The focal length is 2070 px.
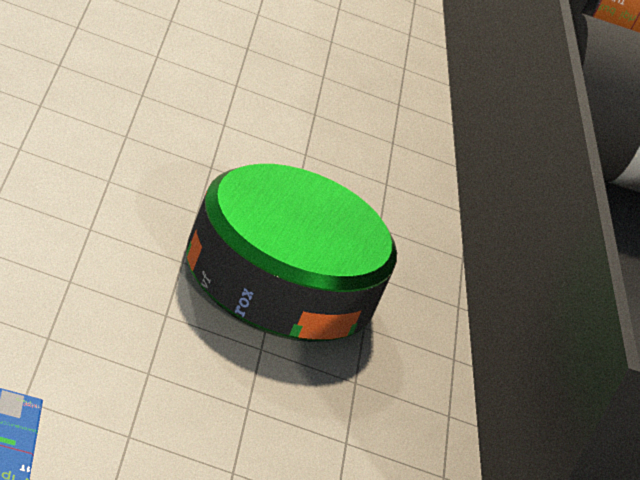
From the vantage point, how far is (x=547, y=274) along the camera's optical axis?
2.669 feet

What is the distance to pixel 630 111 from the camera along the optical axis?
1002mm

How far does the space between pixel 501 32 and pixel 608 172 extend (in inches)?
3.48

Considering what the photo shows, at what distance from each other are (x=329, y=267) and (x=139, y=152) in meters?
0.133

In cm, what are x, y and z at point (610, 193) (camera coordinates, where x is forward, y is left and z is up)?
(104.4, -14.7, 2.3)

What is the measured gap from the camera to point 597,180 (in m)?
0.792

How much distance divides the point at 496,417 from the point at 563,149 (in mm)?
113

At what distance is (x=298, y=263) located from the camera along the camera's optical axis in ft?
2.733

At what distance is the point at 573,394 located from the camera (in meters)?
0.739

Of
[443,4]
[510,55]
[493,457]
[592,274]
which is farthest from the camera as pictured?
[443,4]

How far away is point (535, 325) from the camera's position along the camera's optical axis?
31.84 inches

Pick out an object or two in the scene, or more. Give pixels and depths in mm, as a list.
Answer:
- can (290,252): 838 mm

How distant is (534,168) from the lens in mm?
877

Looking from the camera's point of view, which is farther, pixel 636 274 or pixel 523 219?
pixel 636 274

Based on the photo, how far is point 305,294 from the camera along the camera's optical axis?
83.3 centimetres

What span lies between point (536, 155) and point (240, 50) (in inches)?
8.44

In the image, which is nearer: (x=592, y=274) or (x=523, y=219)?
(x=592, y=274)

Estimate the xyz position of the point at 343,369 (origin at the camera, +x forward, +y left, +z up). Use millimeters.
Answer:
(846, -10, -53)
